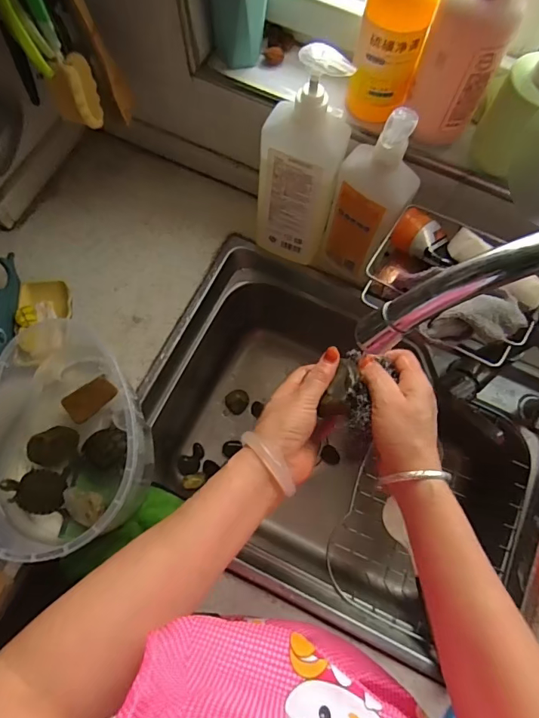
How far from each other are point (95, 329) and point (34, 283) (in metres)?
0.12

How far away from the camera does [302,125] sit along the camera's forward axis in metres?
0.48

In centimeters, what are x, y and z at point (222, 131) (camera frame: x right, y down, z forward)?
(-7.0, -34.0, 66.2)

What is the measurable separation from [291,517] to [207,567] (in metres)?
0.47

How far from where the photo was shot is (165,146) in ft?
2.26

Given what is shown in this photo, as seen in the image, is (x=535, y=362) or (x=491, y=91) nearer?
(x=491, y=91)

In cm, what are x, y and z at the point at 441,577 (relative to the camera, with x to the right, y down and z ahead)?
(12.9, 16.4, 33.4)

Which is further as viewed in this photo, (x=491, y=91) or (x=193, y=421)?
(x=193, y=421)

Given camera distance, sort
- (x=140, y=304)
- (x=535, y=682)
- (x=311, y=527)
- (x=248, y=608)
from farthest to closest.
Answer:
(x=311, y=527) > (x=140, y=304) > (x=248, y=608) > (x=535, y=682)

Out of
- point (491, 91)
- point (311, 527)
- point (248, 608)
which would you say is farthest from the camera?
point (311, 527)

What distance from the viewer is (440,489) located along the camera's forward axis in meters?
0.35

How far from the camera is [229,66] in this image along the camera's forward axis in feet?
1.83

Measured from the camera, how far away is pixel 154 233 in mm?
700

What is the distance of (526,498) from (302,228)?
47.4cm

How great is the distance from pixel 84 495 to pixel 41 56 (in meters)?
0.50

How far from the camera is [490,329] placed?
434mm

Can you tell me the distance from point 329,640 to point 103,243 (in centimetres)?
61.1

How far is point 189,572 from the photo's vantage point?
321 mm

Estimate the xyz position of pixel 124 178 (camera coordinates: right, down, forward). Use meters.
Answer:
(-0.232, -0.290, 0.711)

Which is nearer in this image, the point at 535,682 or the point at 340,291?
the point at 535,682

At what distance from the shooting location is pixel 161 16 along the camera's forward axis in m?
0.58

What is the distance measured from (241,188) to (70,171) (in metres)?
0.28

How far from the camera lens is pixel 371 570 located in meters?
0.64
